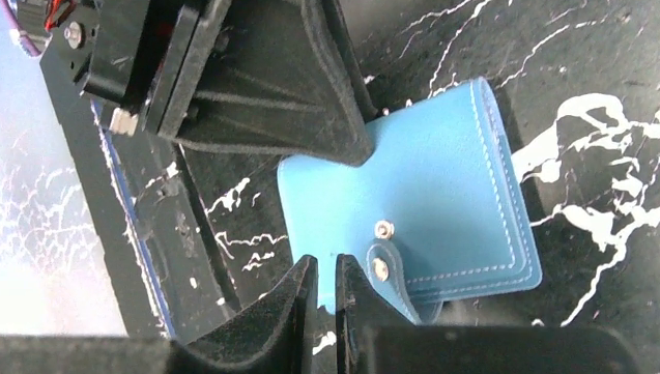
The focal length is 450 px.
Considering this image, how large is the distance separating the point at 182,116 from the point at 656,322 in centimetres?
16.9

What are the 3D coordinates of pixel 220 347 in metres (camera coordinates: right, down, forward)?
(-0.018, 0.026, 0.072)

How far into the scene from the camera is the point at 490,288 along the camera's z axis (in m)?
0.159

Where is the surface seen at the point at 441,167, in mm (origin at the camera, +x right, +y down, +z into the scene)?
(42, -7, 169)

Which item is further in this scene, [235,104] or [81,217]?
[81,217]

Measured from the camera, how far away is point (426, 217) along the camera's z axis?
0.566ft

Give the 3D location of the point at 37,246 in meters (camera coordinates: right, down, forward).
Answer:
(-0.286, 0.058, 0.447)

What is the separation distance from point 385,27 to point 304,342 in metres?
0.142

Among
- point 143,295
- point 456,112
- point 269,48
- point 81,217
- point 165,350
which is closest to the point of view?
point 165,350

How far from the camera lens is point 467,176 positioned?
0.163m

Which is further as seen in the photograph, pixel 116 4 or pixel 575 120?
pixel 575 120

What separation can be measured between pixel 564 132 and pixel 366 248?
8.8cm

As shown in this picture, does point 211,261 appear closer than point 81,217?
Yes

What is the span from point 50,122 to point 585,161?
0.424 metres

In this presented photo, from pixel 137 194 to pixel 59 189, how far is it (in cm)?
12.3

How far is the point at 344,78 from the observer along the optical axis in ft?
0.501

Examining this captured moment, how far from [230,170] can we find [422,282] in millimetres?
140

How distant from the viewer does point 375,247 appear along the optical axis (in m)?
0.183

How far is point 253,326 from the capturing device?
84 mm

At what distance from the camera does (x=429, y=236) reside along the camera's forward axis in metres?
0.172

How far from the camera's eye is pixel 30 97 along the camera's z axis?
1.415 ft

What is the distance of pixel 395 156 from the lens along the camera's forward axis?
0.181m

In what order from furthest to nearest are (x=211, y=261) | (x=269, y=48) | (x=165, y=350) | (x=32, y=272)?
(x=32, y=272) > (x=211, y=261) > (x=269, y=48) > (x=165, y=350)
